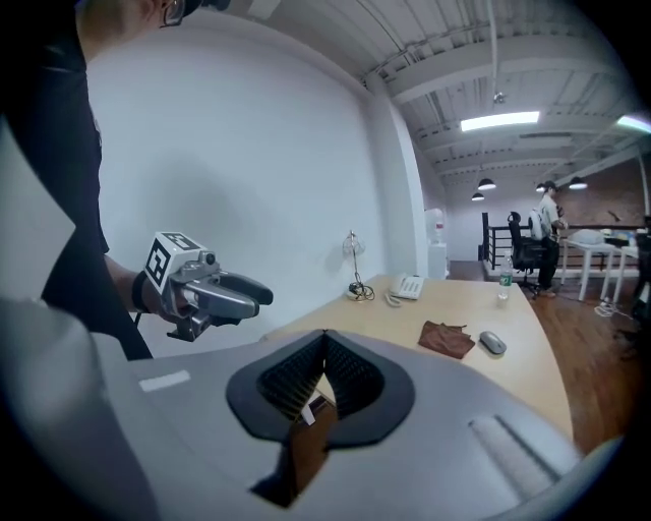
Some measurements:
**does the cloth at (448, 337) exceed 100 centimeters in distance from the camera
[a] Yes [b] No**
[b]

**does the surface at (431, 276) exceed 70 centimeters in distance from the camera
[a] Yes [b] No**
[a]

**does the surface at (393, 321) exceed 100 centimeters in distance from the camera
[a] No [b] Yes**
[a]

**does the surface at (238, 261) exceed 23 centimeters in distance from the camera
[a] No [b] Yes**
[b]

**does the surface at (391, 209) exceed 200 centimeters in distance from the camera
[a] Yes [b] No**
[b]

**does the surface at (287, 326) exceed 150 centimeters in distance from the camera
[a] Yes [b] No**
[b]

